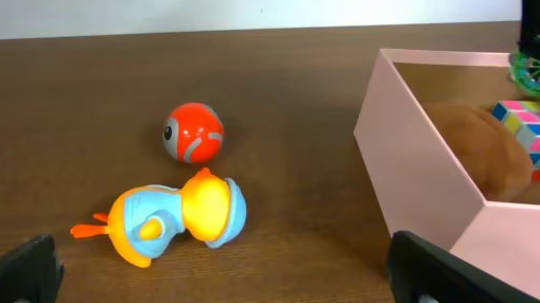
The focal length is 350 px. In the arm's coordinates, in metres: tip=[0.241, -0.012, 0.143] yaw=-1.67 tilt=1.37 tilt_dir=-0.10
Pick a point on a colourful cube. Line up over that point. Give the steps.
Colourful cube: at (534, 119)
Where the gripper would land: below the picture
Error right in the picture ≈ 0.281 m
Error up in the picture ≈ 0.198 m
Picture right, in the arm's axes = (cos(yaw), sin(yaw)) = (cos(-1.67), sin(-1.67)) = (-0.099, -0.995)
Picture up, in the arm's axes = (-sin(yaw), cos(yaw)) = (0.995, -0.099)
Move = error right × picture right + error up × picture up = 0.281 × (-0.099, -0.995) + 0.198 × (0.995, -0.099) = (0.169, -0.299) m
Goal = tip + move = (0.241, -0.012) + (0.169, -0.299) = (0.410, -0.311) m
Distance to move = √(0.169² + (-0.299)²) = 0.343 m
Lined up before the move (within 0.02 m)? 0.343 ≥ 0.02, so no
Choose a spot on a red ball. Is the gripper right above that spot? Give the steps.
Red ball: at (194, 127)
Where the gripper would land: below the picture
Error right in the picture ≈ -0.028 m
Error up in the picture ≈ 0.193 m
Picture right, in the arm's axes = (cos(yaw), sin(yaw)) = (cos(-1.67), sin(-1.67)) = (-0.099, -0.995)
Picture up, in the arm's axes = (-sin(yaw), cos(yaw)) = (0.995, -0.099)
Move = error right × picture right + error up × picture up = -0.028 × (-0.099, -0.995) + 0.193 × (0.995, -0.099) = (0.195, 0.009) m
Goal = tip + move = (0.241, -0.012) + (0.195, 0.009) = (0.436, -0.003) m
Distance to move = √(0.195² + 0.009²) = 0.195 m
Lined up (within 0.02 m)? 0.195 ≥ 0.02, so no
